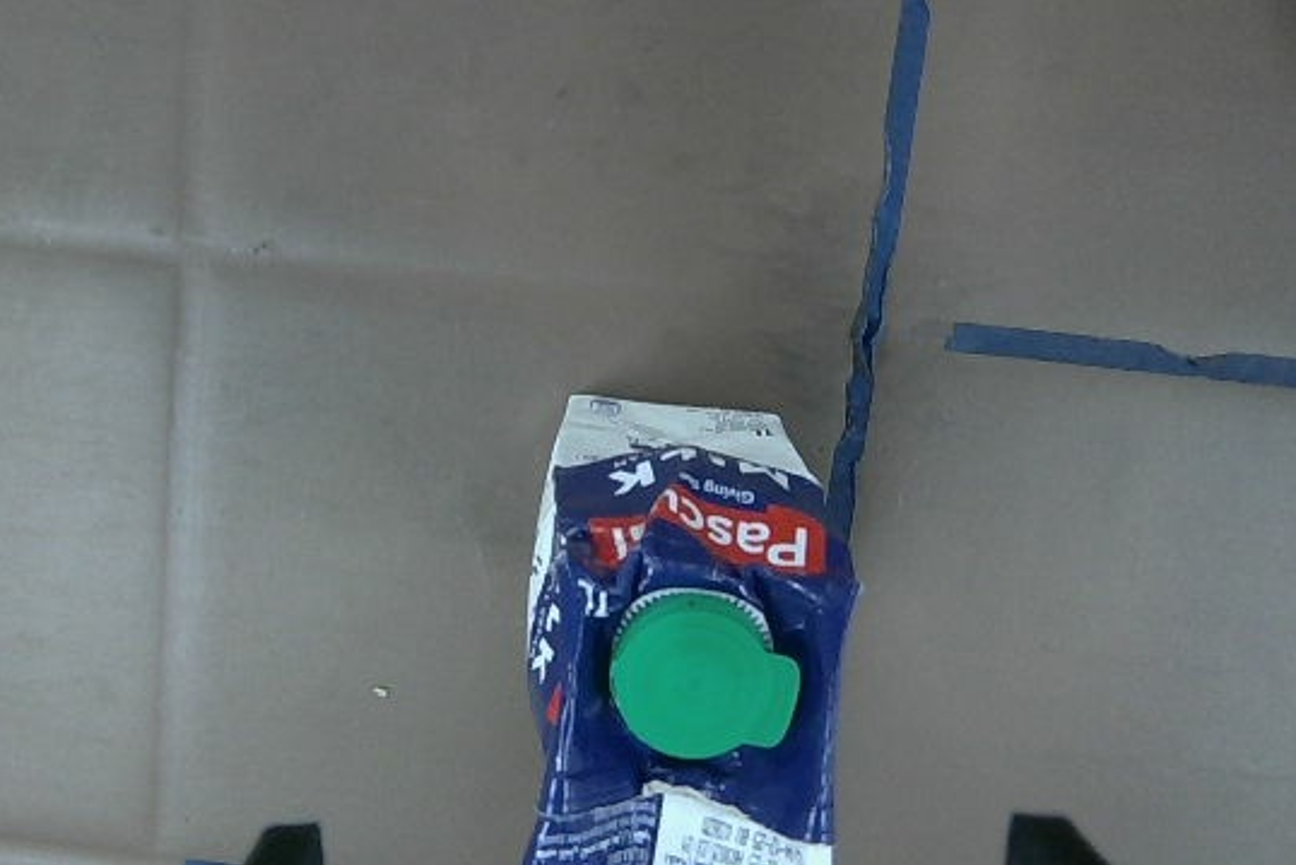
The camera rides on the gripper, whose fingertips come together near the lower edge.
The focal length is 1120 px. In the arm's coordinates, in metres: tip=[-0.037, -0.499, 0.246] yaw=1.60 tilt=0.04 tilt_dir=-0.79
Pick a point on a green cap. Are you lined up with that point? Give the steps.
Green cap: at (702, 692)
Going straight down, the gripper lands at: (649, 712)
Gap right in the picture ≈ 0.010 m
Gap up in the picture ≈ 0.004 m
Picture right, in the arm's axes = (cos(yaw), sin(yaw)) = (cos(1.60), sin(1.60)) = (-0.029, 1.000)
Picture up, in the arm's axes = (-sin(yaw), cos(yaw)) = (-1.000, -0.029)
Move = gap right × picture right + gap up × picture up = 0.010 × (-0.029, 1.000) + 0.004 × (-1.000, -0.029) = (-0.004, 0.010) m
New position = tip + move = (-0.037, -0.499) + (-0.004, 0.010) = (-0.041, -0.489) m
Distance to move = √((-0.004)² + 0.010²) = 0.011 m
Lined up (within 0.02 m)? 0.011 < 0.02, so yes
